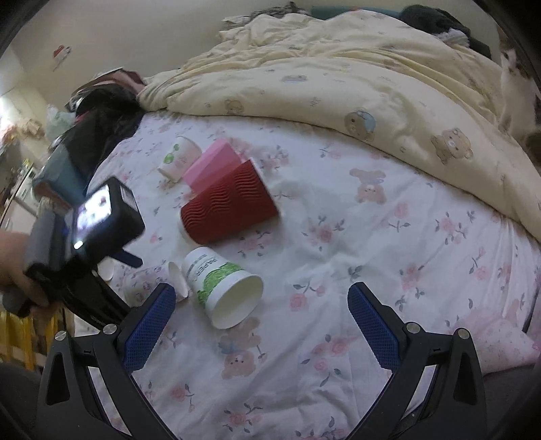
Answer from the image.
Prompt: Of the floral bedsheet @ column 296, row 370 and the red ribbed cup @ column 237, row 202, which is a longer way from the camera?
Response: the red ribbed cup

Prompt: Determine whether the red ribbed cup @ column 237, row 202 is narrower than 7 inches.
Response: Yes

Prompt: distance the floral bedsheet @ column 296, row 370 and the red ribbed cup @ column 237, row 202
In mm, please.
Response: They're about 201 millimetres apart.

